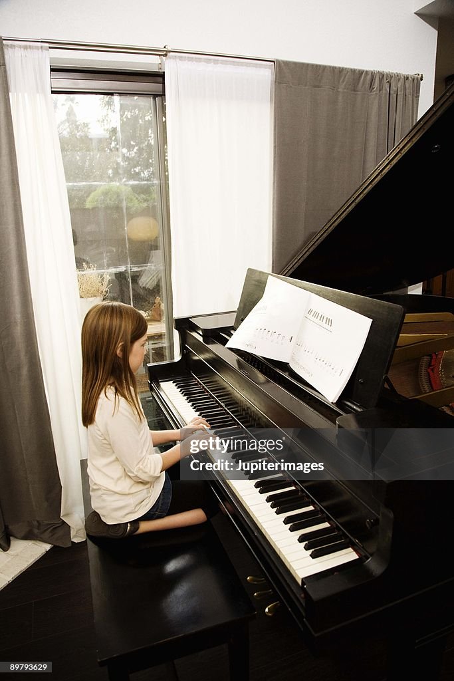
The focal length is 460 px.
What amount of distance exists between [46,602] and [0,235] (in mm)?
1657

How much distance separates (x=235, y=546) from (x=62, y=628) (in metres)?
0.82

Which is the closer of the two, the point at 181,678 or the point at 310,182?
the point at 181,678

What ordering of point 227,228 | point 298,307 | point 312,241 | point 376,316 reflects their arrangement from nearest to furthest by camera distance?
point 376,316, point 298,307, point 312,241, point 227,228

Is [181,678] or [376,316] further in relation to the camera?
[181,678]

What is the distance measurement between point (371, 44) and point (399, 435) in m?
2.63

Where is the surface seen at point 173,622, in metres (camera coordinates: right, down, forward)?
(-0.13, 0.71, 1.17)

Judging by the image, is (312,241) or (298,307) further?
(312,241)

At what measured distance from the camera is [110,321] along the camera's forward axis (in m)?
1.46

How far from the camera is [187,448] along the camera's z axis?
1.57 meters

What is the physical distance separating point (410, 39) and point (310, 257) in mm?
1954

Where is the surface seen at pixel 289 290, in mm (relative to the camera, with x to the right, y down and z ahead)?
(214, -170, 1586)

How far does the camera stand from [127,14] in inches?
88.7

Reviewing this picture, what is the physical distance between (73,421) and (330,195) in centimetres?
192

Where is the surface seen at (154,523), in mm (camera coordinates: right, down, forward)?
(-235, 591, 1501)

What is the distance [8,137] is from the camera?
2.05 metres

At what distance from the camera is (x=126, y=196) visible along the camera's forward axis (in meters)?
2.63

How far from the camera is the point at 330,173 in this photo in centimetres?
266

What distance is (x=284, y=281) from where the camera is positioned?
1657 mm

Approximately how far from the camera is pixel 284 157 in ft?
8.28

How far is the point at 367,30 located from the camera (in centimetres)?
274

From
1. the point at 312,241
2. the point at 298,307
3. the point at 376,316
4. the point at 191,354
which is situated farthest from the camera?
the point at 191,354

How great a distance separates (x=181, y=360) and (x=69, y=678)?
1308 millimetres
